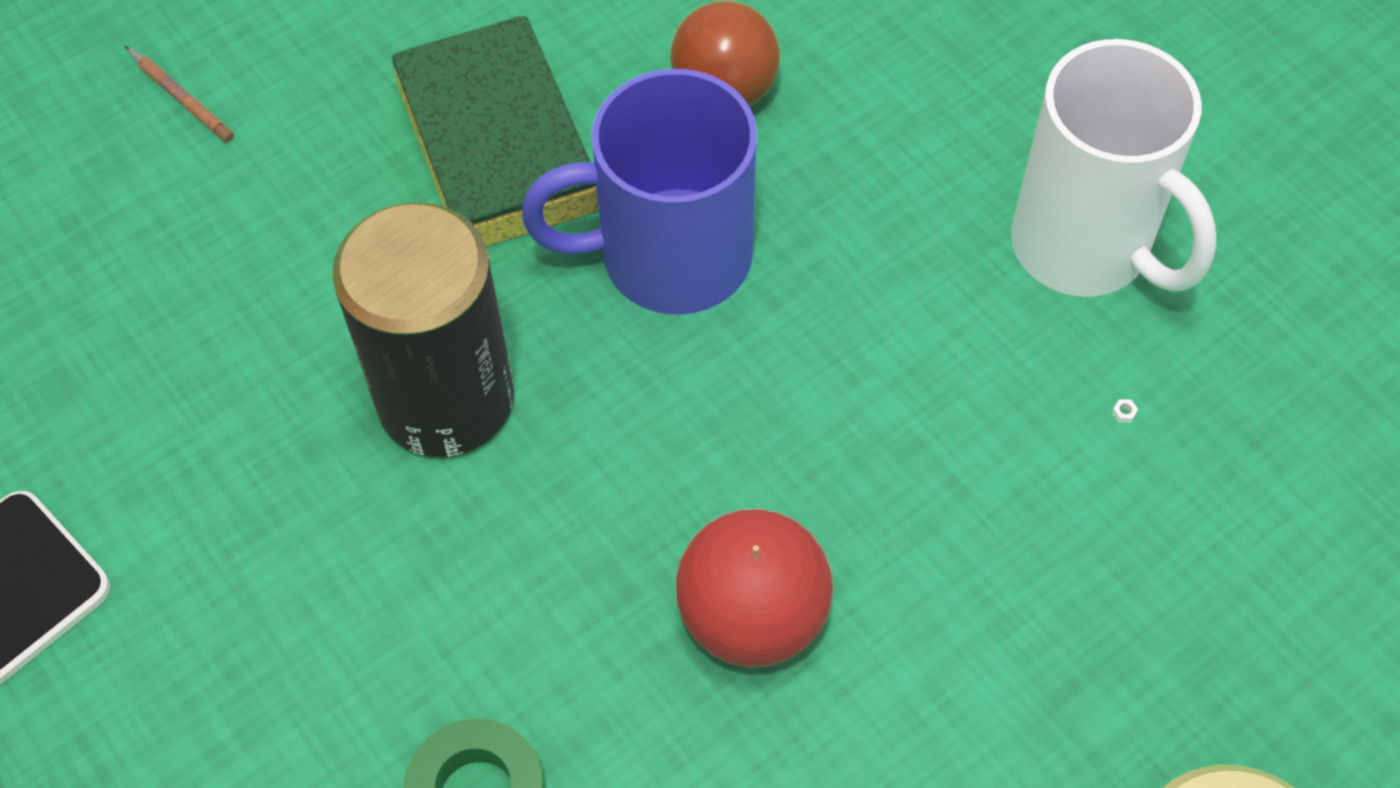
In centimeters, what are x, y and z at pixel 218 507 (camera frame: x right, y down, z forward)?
(-22.4, 5.3, 85.1)

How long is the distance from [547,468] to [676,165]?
0.556 ft

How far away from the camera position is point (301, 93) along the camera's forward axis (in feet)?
3.177

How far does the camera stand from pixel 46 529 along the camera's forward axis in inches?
32.96

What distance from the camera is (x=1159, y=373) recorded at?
88.2 cm

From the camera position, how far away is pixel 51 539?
835 millimetres

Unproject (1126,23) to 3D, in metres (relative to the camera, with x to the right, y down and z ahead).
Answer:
(0.230, -0.200, 0.987)

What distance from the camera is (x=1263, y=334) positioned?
0.892 m

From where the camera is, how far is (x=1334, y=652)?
2.665 feet

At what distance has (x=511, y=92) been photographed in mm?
932

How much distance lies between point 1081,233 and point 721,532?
0.231 m

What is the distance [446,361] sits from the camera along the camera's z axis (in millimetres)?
785

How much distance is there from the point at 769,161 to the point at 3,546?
1.365ft

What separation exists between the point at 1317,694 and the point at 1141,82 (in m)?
0.290

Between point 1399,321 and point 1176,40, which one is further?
point 1176,40

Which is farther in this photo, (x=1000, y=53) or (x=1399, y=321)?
(x=1000, y=53)

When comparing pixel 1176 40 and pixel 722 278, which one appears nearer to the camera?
pixel 722 278
